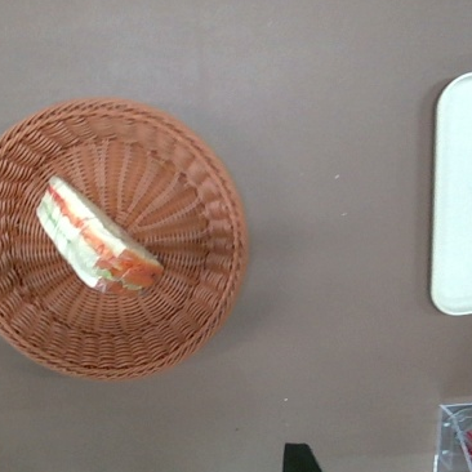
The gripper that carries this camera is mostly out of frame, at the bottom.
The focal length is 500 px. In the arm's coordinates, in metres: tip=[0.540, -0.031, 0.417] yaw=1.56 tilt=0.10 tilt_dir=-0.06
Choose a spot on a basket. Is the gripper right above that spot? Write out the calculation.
Basket: at (124, 152)
Spot straight below the gripper: (165, 244)
Gap right in the image ≈ -0.042 m
Gap up in the image ≈ 0.099 m
Image right, in the arm's axes = (cos(yaw), sin(yaw)) = (cos(1.56), sin(1.56)) = (0.011, 1.000)
Image up, in the arm's axes = (-sin(yaw), cos(yaw)) = (-1.000, 0.011)
Move = gap right × image right + gap up × image up = -0.042 × (0.011, 1.000) + 0.099 × (-1.000, 0.011) = (-0.099, -0.041) m
Goal = tip + move = (0.540, -0.031) + (-0.099, -0.041) = (0.441, -0.072) m
Length of the move = √((-0.099)² + (-0.041)²) = 0.107 m
Lined up (within 0.02 m)? 0.107 ≥ 0.02, so no
